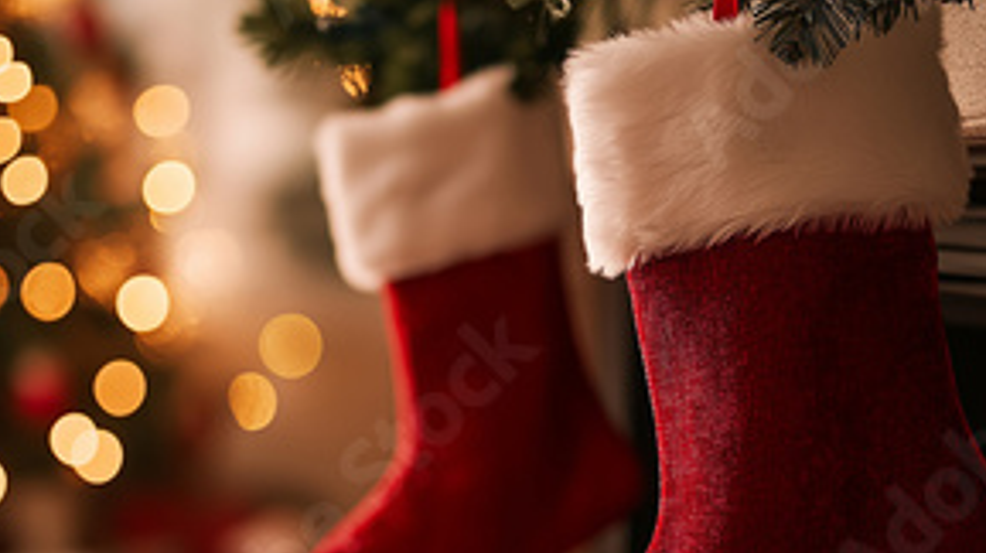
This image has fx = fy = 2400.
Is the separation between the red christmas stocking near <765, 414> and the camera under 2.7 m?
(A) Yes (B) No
A
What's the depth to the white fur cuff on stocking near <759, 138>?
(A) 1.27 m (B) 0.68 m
A
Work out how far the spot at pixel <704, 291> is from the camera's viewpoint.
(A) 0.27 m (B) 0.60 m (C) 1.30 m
C
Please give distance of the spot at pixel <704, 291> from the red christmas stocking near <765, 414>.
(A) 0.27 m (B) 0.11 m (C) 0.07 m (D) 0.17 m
C
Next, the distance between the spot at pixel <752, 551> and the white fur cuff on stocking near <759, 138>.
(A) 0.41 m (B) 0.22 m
B
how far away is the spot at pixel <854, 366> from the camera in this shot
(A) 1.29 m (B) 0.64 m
A
